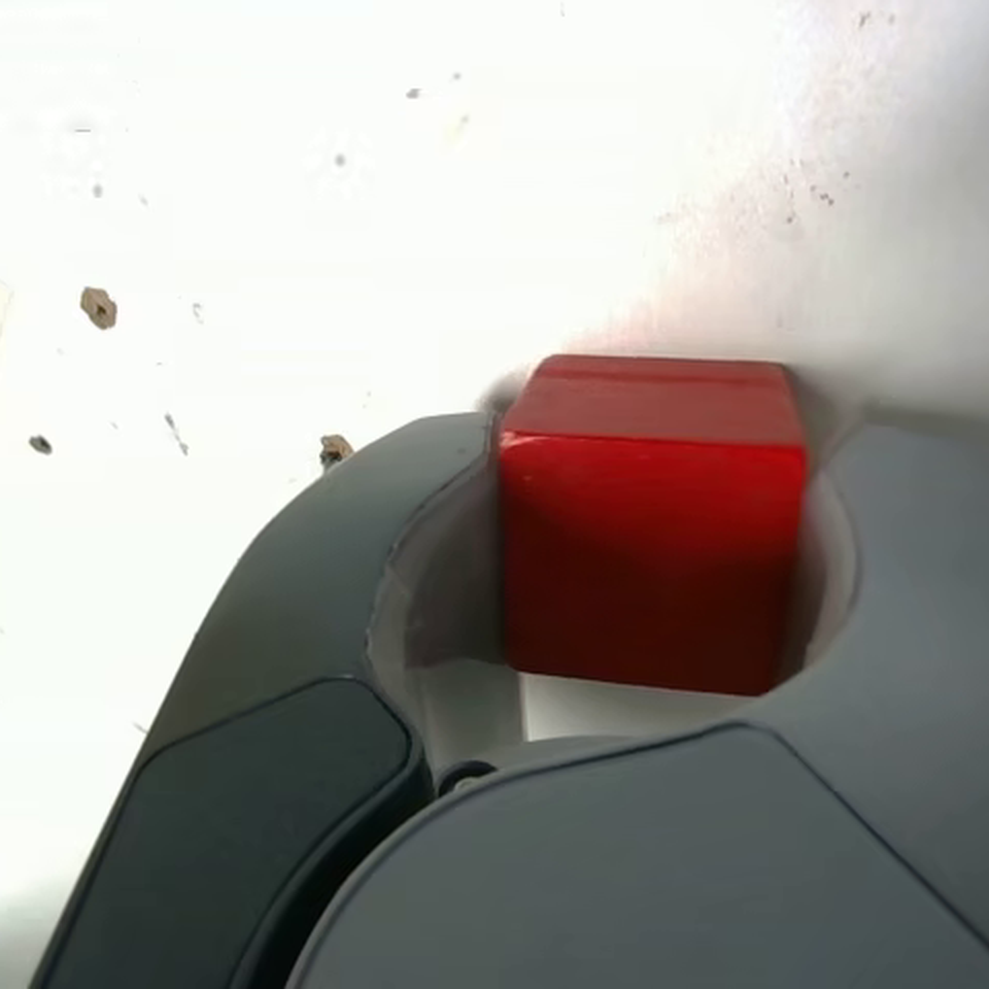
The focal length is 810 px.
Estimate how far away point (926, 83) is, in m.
0.113
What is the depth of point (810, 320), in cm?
13.0
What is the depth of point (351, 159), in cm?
13.6
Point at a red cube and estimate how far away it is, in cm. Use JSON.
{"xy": [650, 526], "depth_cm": 10.7}
